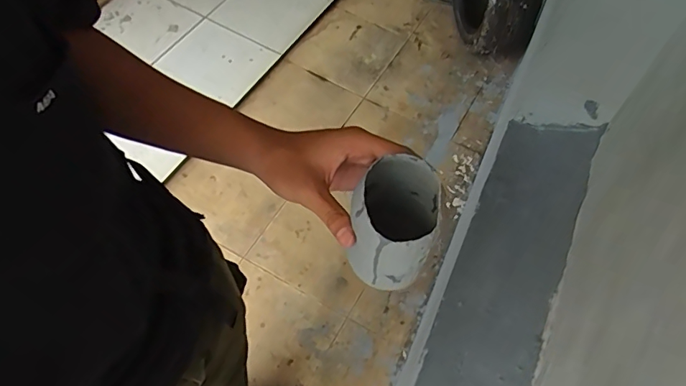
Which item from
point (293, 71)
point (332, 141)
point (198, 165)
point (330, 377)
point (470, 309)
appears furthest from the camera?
point (293, 71)

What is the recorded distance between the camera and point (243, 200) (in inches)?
64.16

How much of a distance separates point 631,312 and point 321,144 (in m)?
0.34

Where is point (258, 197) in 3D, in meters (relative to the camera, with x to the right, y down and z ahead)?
(-0.277, 0.013, 1.618)

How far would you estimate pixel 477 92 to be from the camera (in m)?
1.79

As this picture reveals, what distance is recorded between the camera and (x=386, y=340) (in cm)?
140.9

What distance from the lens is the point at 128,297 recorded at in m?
0.41

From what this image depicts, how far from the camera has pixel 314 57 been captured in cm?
187.1

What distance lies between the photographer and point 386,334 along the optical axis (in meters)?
1.42

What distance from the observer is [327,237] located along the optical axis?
1.51 metres

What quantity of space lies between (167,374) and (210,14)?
1708mm

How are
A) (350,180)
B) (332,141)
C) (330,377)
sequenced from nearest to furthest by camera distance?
(332,141) → (350,180) → (330,377)

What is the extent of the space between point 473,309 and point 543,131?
36.6 centimetres

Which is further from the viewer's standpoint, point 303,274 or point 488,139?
point 488,139

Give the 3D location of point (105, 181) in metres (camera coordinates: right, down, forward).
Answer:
(-0.190, -0.010, 0.403)

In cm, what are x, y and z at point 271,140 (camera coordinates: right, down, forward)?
(-6.1, -4.6, 41.7)

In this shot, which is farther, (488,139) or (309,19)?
(309,19)

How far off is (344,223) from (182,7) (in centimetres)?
185.2

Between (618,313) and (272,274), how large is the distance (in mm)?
1164

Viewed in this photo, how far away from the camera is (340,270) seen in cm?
147.1

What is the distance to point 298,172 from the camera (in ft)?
1.28

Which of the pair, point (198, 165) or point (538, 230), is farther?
point (198, 165)

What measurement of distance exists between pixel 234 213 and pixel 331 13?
93.7 centimetres
